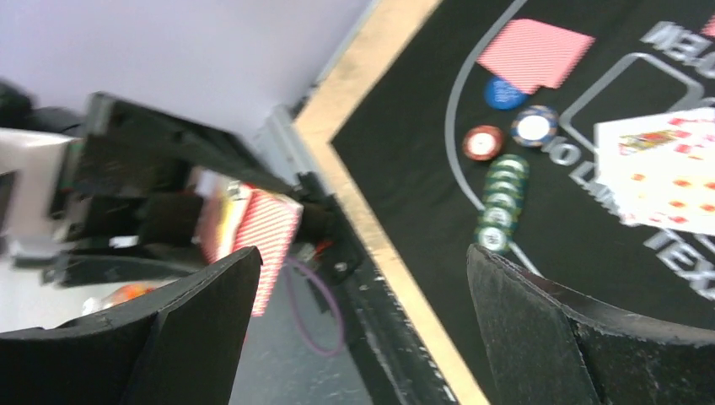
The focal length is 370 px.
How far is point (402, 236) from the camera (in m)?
0.51
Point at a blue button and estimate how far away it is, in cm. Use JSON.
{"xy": [505, 97], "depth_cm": 43.6}
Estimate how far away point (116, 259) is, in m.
0.23
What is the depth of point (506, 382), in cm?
10.8
